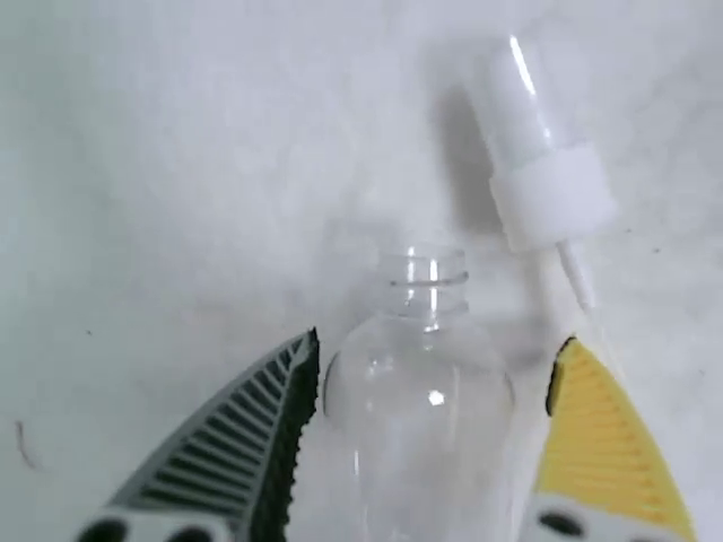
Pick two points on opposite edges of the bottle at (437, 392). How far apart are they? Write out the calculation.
Physical span ≈ 4.9 cm
Edge pixels: (328, 420), (505, 376)
Apparent span = √((505 - 328)² + (420 - 376)²) = 182 px
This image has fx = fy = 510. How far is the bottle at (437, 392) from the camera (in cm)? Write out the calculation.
Depth = focal length × physical span / apparent span = 510 × 4.9 / 182 = 13.7 cm
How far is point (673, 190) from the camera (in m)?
0.118
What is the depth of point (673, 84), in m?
0.115
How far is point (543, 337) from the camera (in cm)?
12.8
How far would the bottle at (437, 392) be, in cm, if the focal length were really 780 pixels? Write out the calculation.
Depth = focal length × physical span / apparent span = 780 × 4.9 / 182 = 21.0 cm
